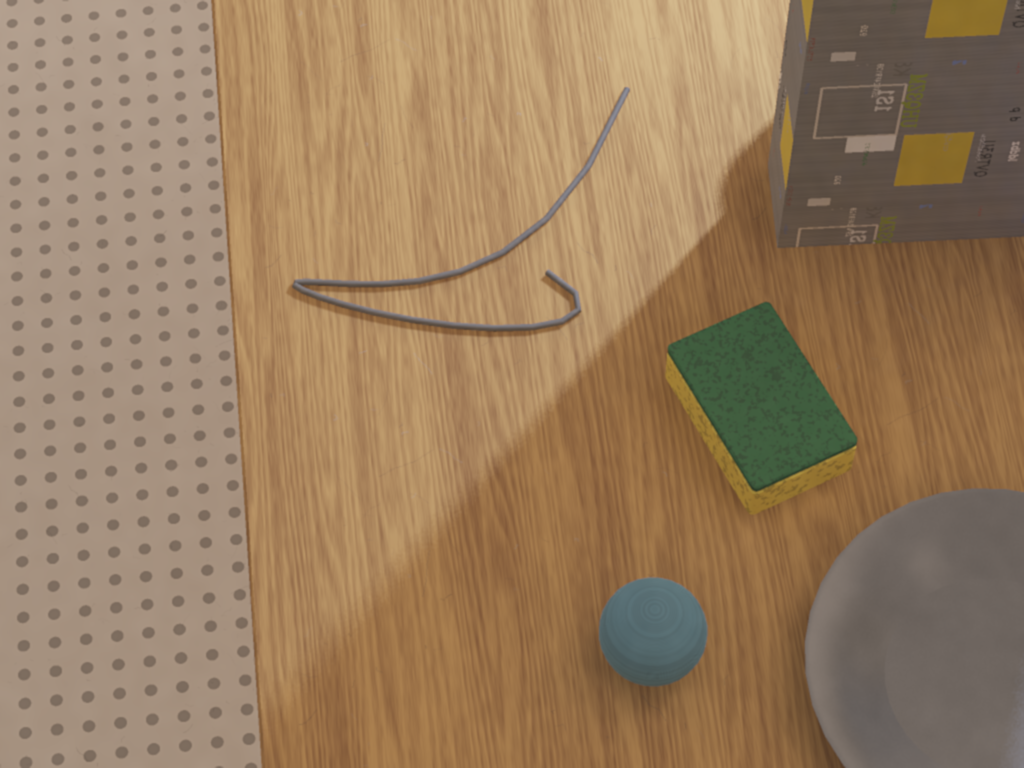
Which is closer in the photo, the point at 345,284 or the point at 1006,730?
the point at 1006,730

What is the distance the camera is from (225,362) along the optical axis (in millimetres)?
2555

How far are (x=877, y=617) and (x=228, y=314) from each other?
131.0 centimetres

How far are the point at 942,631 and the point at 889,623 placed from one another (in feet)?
0.093

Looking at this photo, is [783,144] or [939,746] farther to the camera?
[783,144]

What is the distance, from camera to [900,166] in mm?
1433

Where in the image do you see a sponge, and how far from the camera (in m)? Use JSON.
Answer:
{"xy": [760, 407], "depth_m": 1.411}

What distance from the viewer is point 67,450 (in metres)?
2.509

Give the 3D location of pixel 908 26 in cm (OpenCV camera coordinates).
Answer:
(20.2, -18.2, 132.1)

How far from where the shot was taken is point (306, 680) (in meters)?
1.373

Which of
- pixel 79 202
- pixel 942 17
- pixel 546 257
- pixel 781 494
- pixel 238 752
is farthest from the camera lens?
pixel 79 202

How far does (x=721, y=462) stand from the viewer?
56.06 inches

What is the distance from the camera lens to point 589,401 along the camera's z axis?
145.4 cm

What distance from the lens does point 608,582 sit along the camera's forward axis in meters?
1.399

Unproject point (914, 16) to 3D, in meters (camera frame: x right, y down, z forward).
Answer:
(0.204, -0.186, 1.314)

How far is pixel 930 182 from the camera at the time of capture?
4.751ft

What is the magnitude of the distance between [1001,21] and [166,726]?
1.290 m

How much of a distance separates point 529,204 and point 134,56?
1310mm
